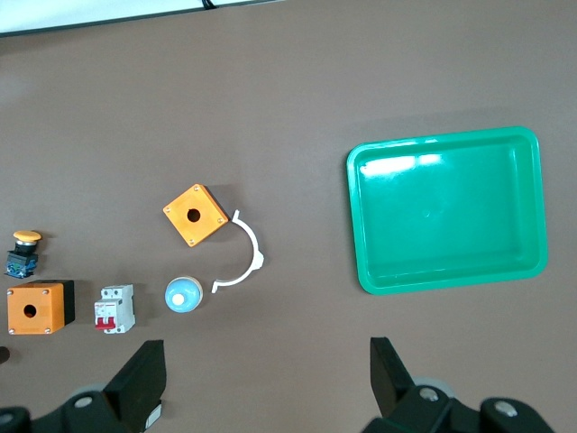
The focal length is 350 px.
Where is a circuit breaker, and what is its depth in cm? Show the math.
Position in the image: (113, 310)
Edges: (112, 286), (115, 333)
Apparent span = sqrt((115 - 112)^2 + (333 - 286)^2) = 47 px
True span: about 7.7 cm
Depth = focal length * true span / apparent span = 350 * 7.7 / 47 = 57.3 cm
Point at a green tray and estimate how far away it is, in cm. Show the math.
Position in the image: (447, 207)
Edges: (353, 221), (543, 200)
Apparent span = sqrt((543 - 353)^2 + (221 - 200)^2) = 191 px
True span: about 32.9 cm
Depth = focal length * true span / apparent span = 350 * 32.9 / 191 = 60.3 cm
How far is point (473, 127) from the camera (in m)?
0.62
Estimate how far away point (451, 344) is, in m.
0.64
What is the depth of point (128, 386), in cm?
11.5
